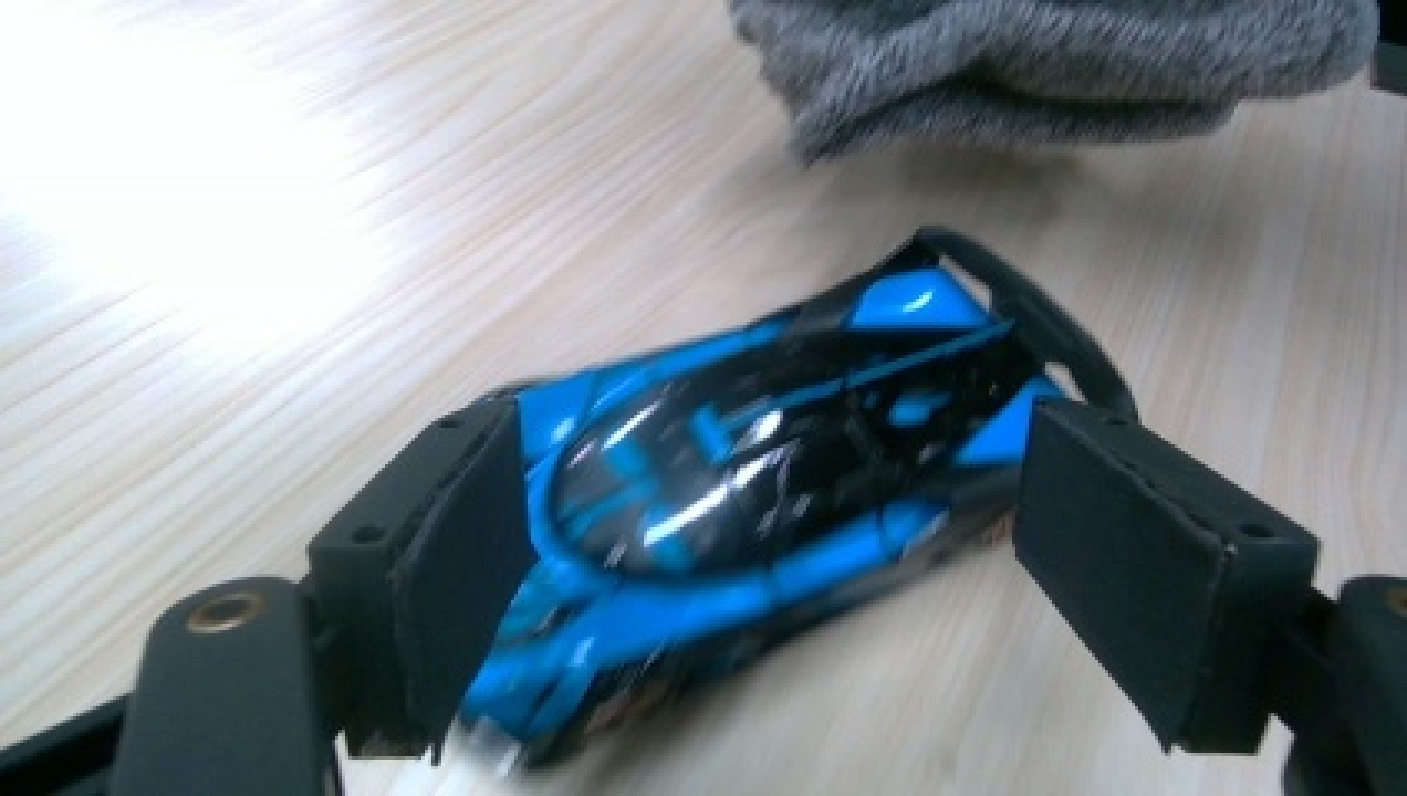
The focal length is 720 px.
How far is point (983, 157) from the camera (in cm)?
25.7
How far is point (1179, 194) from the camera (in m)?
0.254
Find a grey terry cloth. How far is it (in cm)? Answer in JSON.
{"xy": [963, 71], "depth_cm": 17.0}
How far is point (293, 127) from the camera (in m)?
0.232
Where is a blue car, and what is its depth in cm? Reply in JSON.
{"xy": [764, 465], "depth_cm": 13.7}
